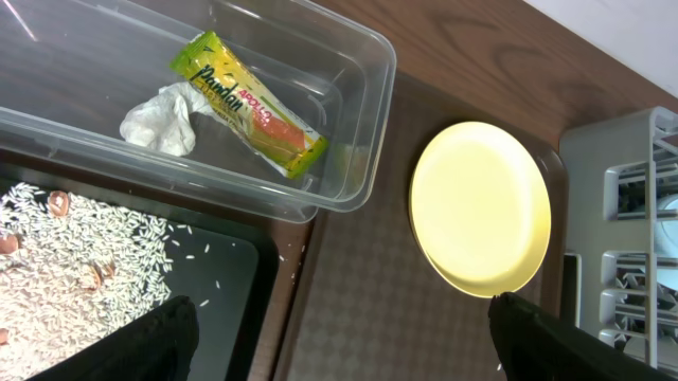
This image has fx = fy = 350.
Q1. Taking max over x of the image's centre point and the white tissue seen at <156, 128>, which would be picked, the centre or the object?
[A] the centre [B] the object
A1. [A]

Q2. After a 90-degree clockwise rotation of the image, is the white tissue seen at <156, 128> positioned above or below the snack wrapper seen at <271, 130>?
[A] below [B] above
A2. [B]

